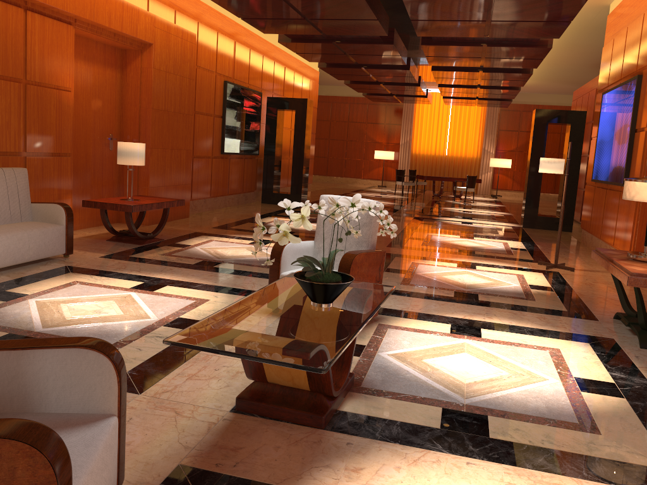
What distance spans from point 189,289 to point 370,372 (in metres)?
2.25

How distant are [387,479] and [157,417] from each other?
1.14 meters

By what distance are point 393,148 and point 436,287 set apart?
1858 cm

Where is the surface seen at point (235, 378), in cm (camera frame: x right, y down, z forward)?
(-50, 91, 321)

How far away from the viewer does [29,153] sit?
21.0 feet

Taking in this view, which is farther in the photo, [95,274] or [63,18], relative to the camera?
[63,18]

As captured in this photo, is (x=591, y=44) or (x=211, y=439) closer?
(x=211, y=439)

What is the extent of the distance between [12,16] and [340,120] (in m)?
19.0

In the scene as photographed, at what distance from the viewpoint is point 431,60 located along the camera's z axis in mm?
11226

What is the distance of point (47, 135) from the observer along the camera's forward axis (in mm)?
6614

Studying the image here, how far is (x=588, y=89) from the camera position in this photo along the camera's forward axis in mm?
14056

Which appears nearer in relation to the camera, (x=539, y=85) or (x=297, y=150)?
(x=297, y=150)

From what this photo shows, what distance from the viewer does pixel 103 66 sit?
318 inches

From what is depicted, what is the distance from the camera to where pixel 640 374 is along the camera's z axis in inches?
146

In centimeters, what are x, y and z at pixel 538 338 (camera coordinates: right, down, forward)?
(166, 92, 434)

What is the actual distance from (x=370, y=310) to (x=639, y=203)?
17.8ft

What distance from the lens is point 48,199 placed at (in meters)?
6.72

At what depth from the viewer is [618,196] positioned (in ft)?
25.6

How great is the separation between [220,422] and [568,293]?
178 inches

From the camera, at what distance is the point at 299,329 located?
8.56ft

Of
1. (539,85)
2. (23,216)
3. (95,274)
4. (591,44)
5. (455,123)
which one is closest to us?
(95,274)

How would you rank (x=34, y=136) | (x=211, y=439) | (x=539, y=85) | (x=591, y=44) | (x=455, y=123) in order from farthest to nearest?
(x=455, y=123)
(x=539, y=85)
(x=591, y=44)
(x=34, y=136)
(x=211, y=439)

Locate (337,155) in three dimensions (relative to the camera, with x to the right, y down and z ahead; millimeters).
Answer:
(596, -2827, 24550)
